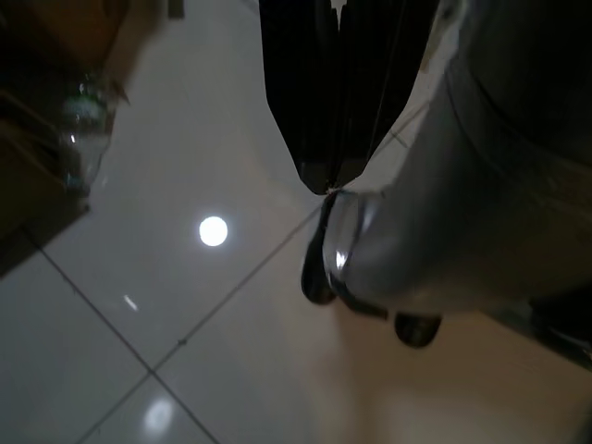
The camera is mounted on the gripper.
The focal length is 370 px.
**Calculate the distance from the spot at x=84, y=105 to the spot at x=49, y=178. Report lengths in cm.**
approx 17.0 cm

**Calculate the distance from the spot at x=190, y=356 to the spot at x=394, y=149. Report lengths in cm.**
approx 50.8 cm

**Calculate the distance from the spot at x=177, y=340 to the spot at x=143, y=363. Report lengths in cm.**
approx 6.3 cm

